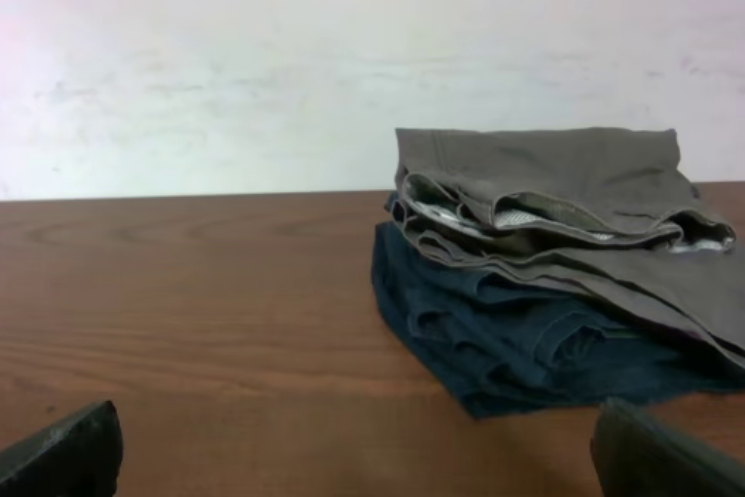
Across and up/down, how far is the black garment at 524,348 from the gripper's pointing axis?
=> Shift 114 millimetres to the right and 115 millimetres down.
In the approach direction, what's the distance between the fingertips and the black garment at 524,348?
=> Around 200 millimetres forward.
